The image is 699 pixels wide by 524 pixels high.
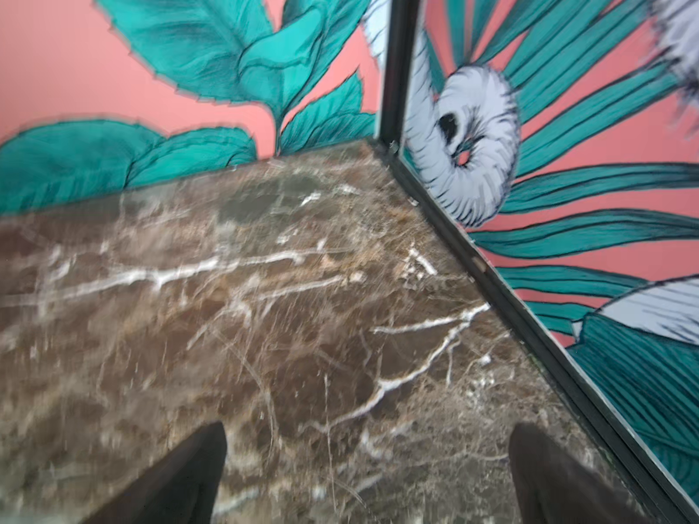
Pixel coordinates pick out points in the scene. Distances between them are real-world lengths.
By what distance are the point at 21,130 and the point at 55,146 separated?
2.7 cm

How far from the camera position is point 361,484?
0.194 metres

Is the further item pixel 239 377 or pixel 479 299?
pixel 479 299

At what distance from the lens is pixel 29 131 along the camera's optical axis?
34.0cm

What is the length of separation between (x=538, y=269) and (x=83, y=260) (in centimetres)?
46.8

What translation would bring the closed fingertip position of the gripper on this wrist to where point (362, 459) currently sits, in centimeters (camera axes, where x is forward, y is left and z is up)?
(11.0, -0.5, -7.7)

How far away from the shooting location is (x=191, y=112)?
1.259 feet

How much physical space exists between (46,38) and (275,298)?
0.317 metres

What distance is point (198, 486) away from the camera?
0.083 m

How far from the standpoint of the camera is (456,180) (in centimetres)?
39.3

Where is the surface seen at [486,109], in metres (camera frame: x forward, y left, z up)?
(0.313, -0.148, 0.153)

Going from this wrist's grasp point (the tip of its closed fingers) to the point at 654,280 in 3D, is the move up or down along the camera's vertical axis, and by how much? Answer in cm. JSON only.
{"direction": "up", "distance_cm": 4.1}

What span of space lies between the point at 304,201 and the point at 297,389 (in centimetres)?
20.9

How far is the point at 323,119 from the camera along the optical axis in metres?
0.450

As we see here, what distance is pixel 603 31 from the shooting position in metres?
0.199

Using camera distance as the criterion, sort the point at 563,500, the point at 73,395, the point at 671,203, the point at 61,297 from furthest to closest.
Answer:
the point at 61,297 > the point at 73,395 > the point at 671,203 > the point at 563,500

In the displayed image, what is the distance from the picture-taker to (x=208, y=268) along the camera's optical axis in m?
0.303

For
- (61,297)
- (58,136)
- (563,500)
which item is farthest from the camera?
(58,136)

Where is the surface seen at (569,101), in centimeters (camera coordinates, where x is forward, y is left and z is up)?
(23.2, -17.8, 12.1)

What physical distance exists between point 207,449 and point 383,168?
37.1 cm

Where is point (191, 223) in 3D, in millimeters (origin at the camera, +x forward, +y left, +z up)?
(340, 176, 40)

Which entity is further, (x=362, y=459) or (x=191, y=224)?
(x=191, y=224)

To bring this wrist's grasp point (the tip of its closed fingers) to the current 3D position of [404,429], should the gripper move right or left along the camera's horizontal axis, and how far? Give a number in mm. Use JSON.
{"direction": "right", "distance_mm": 37}

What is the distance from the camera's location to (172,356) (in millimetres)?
249

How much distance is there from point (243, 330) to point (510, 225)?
0.297 m

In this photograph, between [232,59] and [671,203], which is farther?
[232,59]

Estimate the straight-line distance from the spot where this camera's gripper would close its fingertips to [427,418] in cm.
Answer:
14.9
